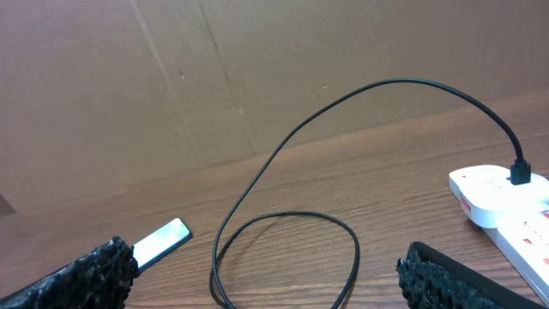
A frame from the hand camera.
**On the screen, to get to the black plug at (521, 168), which vertical direction does the phone at (172, 235) need to take?**
Up.

**The black plug at (521, 168) is staying where it is; to get the phone at (172, 235) there, must it go farther from the camera or closer to it?**
Closer.

**With the phone at (172, 235) as the goal, is the required motion of the black plug at (521, 168) to the left or to the right in the image?**
Left.

